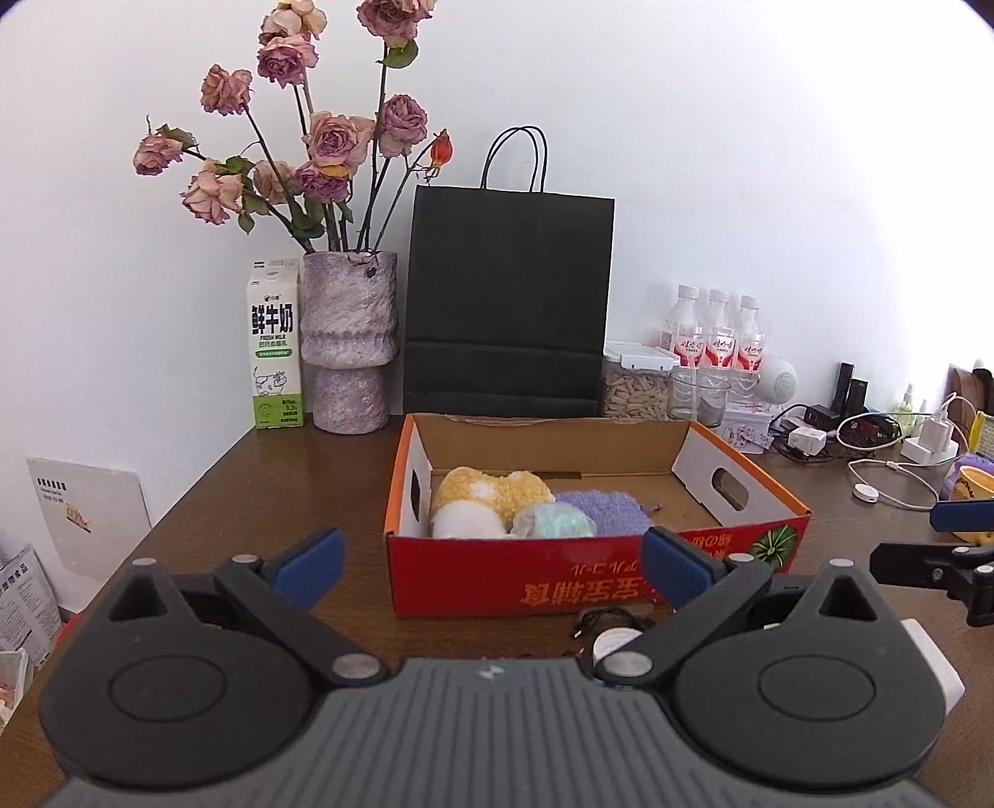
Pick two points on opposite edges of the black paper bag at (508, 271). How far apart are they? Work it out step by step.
Real size ≈ 24.9 cm
Endpoints: (409, 265), (609, 278)
Size in the image = √((609 - 409)² + (278 - 265)²) = 200 px
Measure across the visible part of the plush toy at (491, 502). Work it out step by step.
Real size ≈ 9.3 cm
Endpoints: (432, 502), (549, 502)
Size in the image = 549 - 432 = 117 px
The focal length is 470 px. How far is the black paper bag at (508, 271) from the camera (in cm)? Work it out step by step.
Distance = focal length × real size / size in the image = 470 × 24.9 / 200 = 58.5 cm
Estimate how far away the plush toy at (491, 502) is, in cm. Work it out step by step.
Distance = focal length × real size / size in the image = 470 × 9.3 / 117 = 37.4 cm
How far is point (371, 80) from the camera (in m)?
0.546
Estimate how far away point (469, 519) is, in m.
0.338
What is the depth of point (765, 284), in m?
0.681
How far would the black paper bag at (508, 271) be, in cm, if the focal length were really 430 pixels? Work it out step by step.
Distance = focal length × real size / size in the image = 430 × 24.9 / 200 = 53.5 cm
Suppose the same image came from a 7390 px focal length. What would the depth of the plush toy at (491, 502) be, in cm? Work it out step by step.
Distance = focal length × real size / size in the image = 7390 × 9.3 / 117 = 587.4 cm
